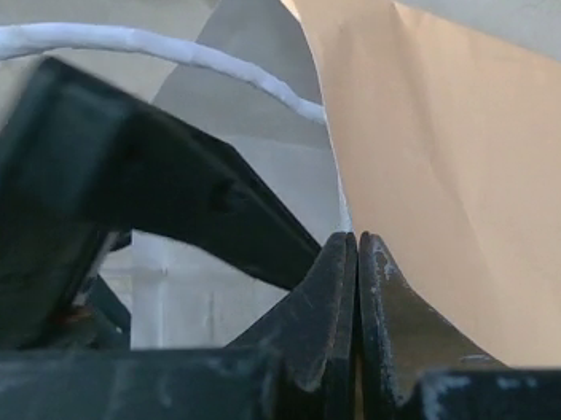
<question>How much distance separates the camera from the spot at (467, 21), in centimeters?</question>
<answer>Close to 44.0 cm.</answer>
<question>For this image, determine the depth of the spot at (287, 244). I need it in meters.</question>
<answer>Estimated at 0.155 m.</answer>
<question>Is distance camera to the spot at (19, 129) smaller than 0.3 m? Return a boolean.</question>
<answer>true</answer>
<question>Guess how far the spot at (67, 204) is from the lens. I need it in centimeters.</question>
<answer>Close to 10.6 cm.</answer>
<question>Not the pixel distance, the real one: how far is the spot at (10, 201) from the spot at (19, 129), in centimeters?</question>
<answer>Somewhere around 1.3 cm.</answer>
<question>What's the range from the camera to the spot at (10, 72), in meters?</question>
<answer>I'd estimate 0.571 m.</answer>
